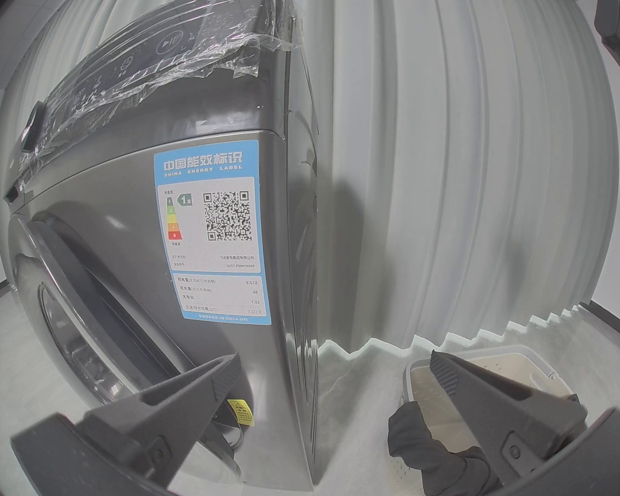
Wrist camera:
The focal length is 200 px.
**Question:** Report the point-to-point distance between point x=321, y=162 and point x=282, y=266. Use meters.
**Answer:** 0.565 meters

**Question:** If you stretched a string from point x=405, y=171 straight to point x=357, y=323, how long would it be? Use meters.
**Answer:** 0.590 meters

**Question:** Can you tell how far point x=265, y=341 is from the camera? Use meters.
**Answer:** 0.133 meters

**Question:** Tell me how far into the scene point x=357, y=323 sits, measured from the camera. Use meters.
**Answer:** 0.742 meters

**Question:** please estimate depth for point x=402, y=236
Use meters.
**Answer:** 0.685 meters

**Question:** For point x=210, y=224 and point x=321, y=162, which is farther from the camera?
**Answer:** point x=321, y=162

